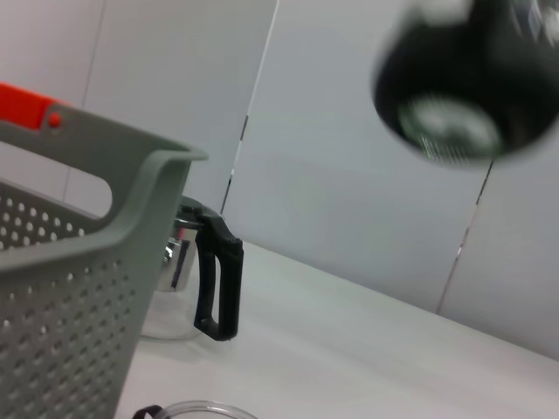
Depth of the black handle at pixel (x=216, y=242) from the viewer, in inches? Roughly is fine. About 18in
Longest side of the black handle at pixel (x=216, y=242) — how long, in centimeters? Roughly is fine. About 11cm
